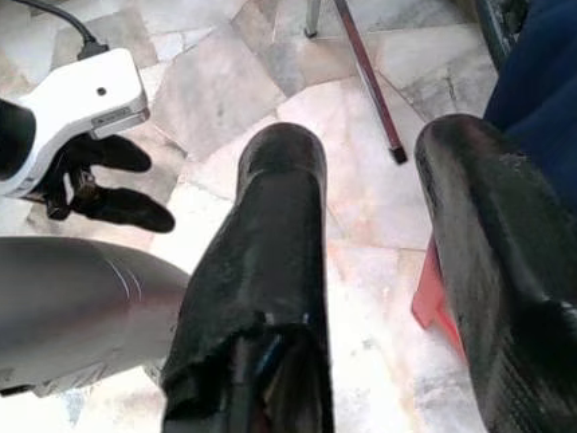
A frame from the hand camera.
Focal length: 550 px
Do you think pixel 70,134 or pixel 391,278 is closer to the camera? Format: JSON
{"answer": "pixel 70,134"}
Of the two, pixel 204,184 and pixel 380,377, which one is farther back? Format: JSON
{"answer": "pixel 204,184"}
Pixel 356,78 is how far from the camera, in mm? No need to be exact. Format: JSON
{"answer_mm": 902}
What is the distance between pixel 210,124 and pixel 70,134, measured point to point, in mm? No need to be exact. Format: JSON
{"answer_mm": 698}
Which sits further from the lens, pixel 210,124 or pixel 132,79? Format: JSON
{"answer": "pixel 210,124"}
